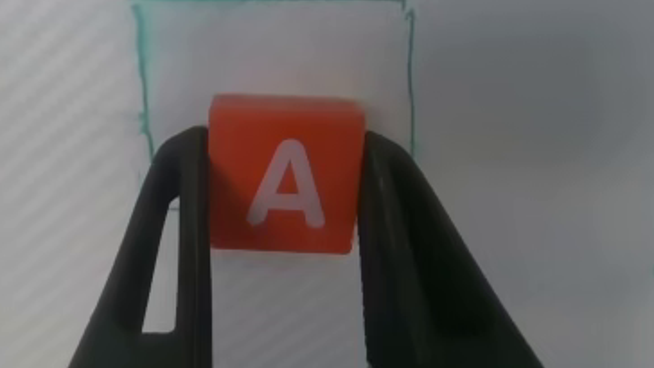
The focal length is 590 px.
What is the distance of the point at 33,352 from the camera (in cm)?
13.6

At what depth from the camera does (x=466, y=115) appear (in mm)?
132

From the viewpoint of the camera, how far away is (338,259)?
0.458 feet

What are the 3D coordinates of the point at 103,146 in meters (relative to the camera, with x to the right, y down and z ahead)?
(-0.049, -0.008, 0.123)

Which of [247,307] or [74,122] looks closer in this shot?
[74,122]

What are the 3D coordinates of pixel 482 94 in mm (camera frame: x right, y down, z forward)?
(33, -19, 131)

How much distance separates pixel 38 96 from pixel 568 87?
0.114 metres

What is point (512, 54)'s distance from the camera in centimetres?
13.0

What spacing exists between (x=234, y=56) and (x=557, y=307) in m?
0.099

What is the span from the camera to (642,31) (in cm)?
13.2

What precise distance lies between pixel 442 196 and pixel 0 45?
0.335 feet

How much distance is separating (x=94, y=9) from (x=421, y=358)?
0.296ft

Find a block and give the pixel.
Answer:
[286,175]

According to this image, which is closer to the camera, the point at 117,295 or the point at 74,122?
the point at 117,295

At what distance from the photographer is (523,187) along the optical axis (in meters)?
0.140

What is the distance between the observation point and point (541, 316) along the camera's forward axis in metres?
0.152

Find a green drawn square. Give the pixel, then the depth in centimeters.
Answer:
[275, 6], 11.9 centimeters

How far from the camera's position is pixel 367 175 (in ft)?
0.373

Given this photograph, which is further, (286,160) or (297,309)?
(297,309)
